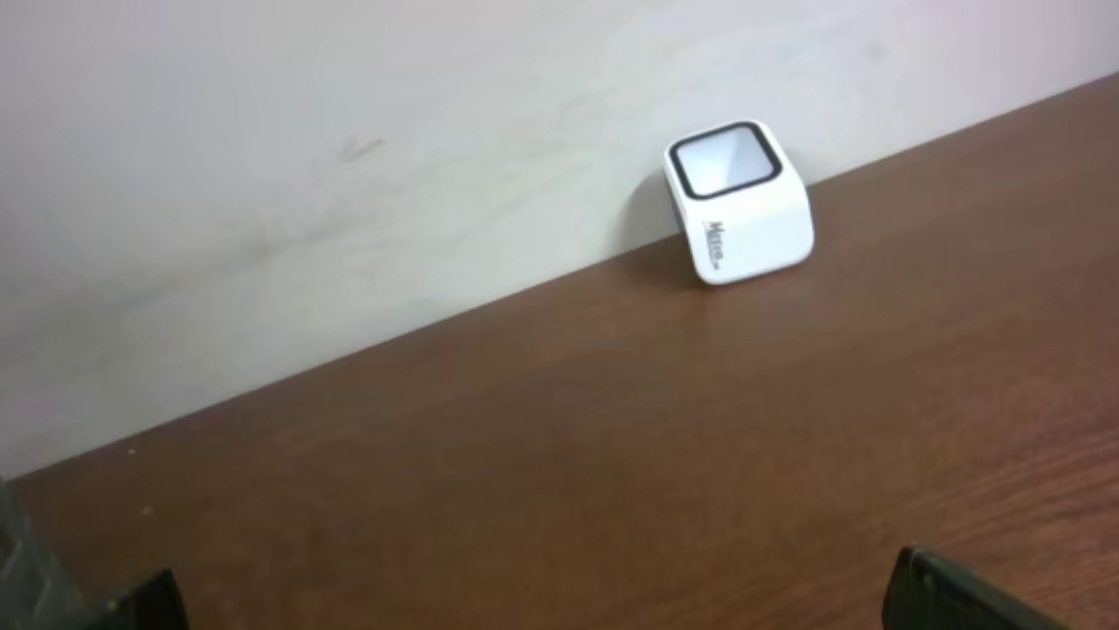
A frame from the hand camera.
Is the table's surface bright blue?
No, the surface is brown and looks like wood.

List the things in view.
white device with a square window, brown wooden surface, pale wall, dark gripper tips, greyish object at the left edge

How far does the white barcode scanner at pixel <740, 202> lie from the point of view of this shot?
19.1 inches.

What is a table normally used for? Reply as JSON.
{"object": "table", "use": "holding things at a convenient height for working or eating"}

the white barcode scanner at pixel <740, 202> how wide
3.7 inches.

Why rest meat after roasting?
Resting lets the juices settle back into the meat, so less runs out when it is cut.

